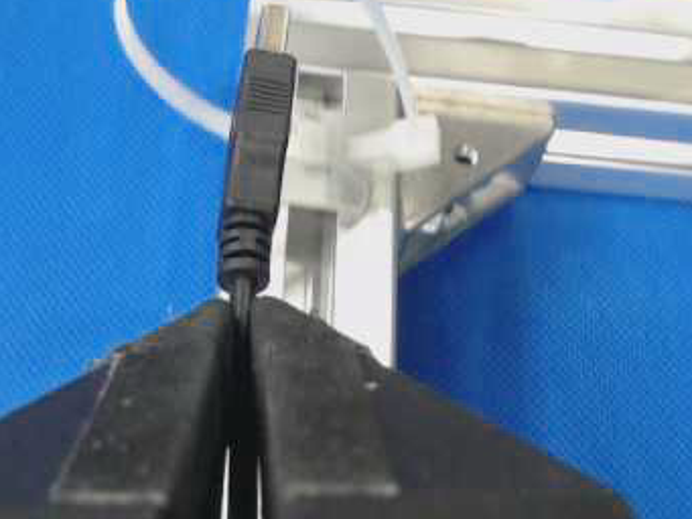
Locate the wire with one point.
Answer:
[262,151]

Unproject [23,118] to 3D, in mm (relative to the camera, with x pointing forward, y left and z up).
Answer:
(258, 64, 28)

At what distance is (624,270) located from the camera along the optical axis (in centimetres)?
25.6

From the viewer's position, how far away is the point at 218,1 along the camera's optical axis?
0.280 metres

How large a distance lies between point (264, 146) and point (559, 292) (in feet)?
0.374

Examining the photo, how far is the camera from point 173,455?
0.331 ft

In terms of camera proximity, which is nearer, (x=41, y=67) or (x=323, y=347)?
(x=323, y=347)

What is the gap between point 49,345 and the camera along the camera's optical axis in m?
0.232

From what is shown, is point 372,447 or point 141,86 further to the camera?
point 141,86

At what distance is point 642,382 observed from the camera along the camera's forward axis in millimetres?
244

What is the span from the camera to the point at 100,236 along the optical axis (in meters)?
0.246

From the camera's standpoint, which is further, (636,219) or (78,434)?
(636,219)

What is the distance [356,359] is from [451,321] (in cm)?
12.3

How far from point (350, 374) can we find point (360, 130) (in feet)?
0.362

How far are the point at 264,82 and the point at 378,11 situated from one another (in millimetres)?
40

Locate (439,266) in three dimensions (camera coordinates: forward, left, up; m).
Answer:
(0.251, -0.018, -0.001)

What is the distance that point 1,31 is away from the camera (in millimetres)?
269

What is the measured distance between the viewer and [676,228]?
0.263 metres
